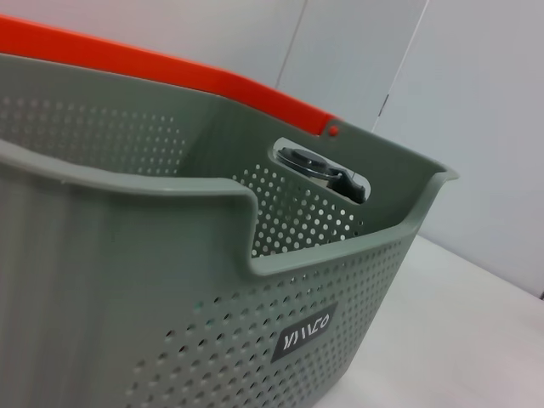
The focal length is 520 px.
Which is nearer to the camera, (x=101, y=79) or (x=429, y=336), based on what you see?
(x=101, y=79)

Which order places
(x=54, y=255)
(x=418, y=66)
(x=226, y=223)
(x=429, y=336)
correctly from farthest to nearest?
(x=418, y=66) > (x=429, y=336) > (x=226, y=223) > (x=54, y=255)

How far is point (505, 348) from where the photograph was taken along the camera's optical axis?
608mm

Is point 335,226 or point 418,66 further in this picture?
point 418,66

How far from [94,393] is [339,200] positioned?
32.4 centimetres

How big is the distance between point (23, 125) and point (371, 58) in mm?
605

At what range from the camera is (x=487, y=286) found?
2.626ft

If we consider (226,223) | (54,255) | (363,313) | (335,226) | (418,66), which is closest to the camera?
(54,255)

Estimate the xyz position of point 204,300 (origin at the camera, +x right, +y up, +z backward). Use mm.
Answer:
(-23, -35, -195)

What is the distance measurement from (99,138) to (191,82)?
0.333 feet

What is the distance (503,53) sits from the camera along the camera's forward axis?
0.848m

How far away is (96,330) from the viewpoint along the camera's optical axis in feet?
0.536

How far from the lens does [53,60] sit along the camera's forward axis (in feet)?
1.216

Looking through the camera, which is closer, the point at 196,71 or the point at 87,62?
the point at 87,62

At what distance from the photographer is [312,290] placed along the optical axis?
265 millimetres

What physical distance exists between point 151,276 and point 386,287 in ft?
0.863

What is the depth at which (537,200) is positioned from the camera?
83.4 centimetres

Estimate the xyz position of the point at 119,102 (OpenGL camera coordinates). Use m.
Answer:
(-0.120, 0.086, -0.427)

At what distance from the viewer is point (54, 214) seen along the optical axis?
0.139 metres

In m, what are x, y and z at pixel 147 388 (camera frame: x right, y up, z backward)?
(-0.045, -0.069, -0.197)

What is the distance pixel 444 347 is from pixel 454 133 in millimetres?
461

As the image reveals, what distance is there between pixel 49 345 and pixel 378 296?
27.1cm

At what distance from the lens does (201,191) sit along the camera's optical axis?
15.6 centimetres
